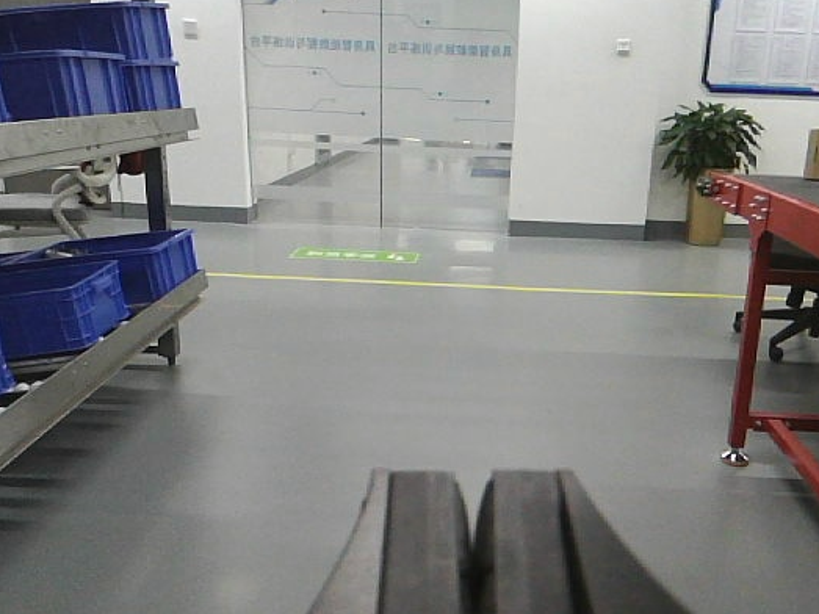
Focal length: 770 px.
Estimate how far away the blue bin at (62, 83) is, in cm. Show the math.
Real size ≈ 14.1 cm
Opposite edges: (60, 50), (65, 116)
Size in the image = √((65 - 60)² + (116 - 50)²) = 66 px
Depth = focal length · real size / size in the image = 770 · 14.1 / 66 = 164.5 cm
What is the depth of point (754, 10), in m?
5.204
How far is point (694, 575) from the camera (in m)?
1.705
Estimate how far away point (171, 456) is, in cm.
215.4
